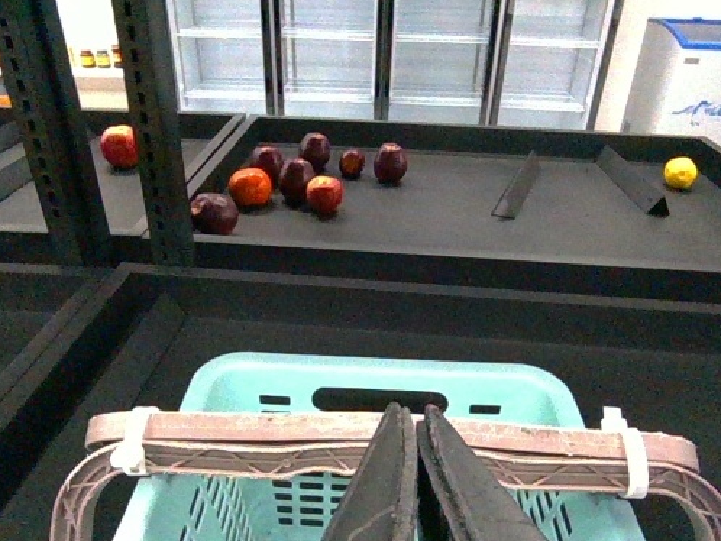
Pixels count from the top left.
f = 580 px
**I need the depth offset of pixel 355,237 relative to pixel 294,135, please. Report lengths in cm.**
-45.5

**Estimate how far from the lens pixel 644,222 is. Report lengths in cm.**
117.3

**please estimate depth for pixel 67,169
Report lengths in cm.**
79.3

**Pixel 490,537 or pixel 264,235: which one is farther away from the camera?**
pixel 264,235

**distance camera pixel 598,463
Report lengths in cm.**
23.1

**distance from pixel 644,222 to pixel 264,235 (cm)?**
76.3

